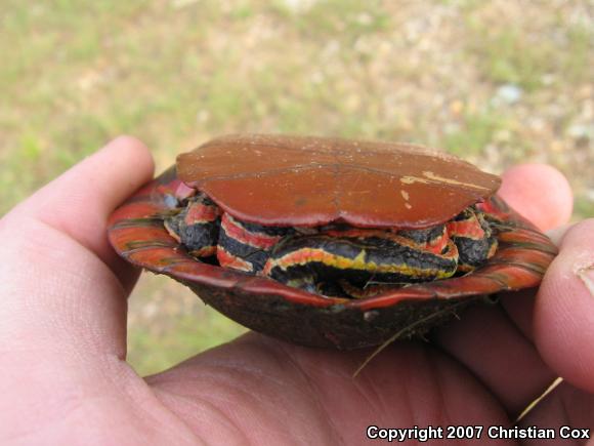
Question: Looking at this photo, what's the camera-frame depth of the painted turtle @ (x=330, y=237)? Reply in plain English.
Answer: In camera coordinates, the painted turtle @ (x=330, y=237) has a depth of 0.191 m.

